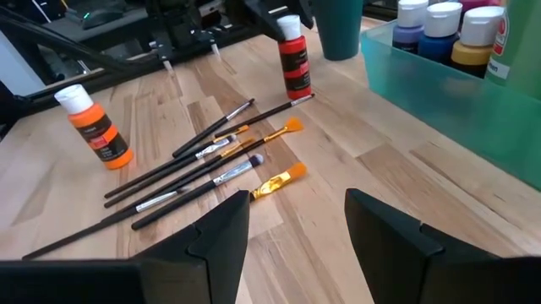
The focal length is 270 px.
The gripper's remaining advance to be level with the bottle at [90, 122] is 18.8 cm.
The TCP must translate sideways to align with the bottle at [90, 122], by 21.0 cm left.
